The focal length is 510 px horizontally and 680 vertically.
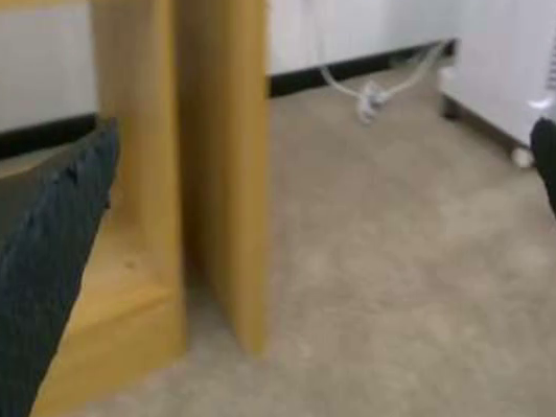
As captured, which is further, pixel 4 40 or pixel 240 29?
pixel 4 40

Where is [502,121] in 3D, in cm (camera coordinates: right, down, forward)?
(55.4, -16.2, 123.5)

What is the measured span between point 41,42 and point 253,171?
769 millimetres

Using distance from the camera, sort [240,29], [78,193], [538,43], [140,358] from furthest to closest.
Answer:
1. [538,43]
2. [140,358]
3. [240,29]
4. [78,193]

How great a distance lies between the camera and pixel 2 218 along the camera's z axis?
88 mm

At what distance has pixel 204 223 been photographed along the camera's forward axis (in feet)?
2.737

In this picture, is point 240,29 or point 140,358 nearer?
point 240,29

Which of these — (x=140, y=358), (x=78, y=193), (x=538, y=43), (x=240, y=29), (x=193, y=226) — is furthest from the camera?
(x=538, y=43)

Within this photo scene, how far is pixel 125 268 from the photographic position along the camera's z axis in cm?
75.3

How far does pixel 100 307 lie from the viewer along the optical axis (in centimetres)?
69.1

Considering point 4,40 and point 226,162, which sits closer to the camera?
point 226,162

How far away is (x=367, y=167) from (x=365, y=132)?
0.163 m

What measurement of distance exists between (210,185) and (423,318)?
382 millimetres

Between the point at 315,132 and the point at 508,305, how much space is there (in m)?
0.605

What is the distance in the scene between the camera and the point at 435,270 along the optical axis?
933 mm

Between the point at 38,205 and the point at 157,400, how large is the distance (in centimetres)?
66.6

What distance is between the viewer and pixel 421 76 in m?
1.655

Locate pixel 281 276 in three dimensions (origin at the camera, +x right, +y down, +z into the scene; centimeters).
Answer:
(0.7, 8.7, 91.0)

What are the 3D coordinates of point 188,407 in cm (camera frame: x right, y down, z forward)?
(-12.0, 19.9, 71.1)

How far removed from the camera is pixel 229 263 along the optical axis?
773 mm

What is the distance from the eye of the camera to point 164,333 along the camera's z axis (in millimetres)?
738

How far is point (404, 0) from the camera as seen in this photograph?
5.326 feet

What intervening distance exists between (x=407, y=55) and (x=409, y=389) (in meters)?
1.158
